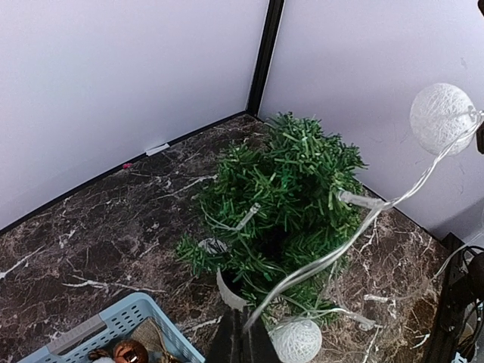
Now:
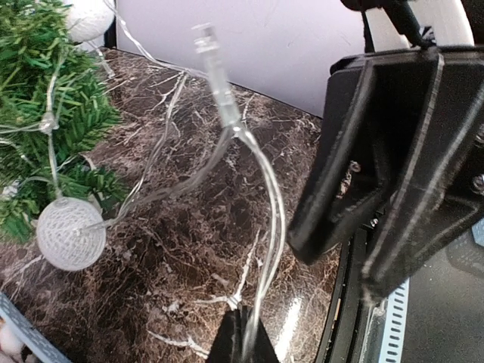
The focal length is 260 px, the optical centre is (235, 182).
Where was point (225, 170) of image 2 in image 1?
[362, 273]
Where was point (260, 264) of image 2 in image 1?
[377, 349]
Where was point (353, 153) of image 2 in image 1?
moved
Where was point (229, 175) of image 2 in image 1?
[364, 278]
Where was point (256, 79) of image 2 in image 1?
[381, 183]
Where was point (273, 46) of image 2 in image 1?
[403, 161]
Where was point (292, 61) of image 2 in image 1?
[415, 177]
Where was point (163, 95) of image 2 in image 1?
hidden
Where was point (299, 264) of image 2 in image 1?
[400, 353]
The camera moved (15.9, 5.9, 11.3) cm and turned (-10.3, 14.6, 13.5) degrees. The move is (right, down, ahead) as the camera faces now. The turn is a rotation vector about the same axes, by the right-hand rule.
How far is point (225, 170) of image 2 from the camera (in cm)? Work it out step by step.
Match in image 1: (362, 273)
Lens distortion: too large to triangulate
Estimated depth ≈ 38.5 cm
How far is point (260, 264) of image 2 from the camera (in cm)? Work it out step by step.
Match in image 1: (377, 349)
Lens distortion: too large to triangulate
Estimated depth ≈ 30.1 cm
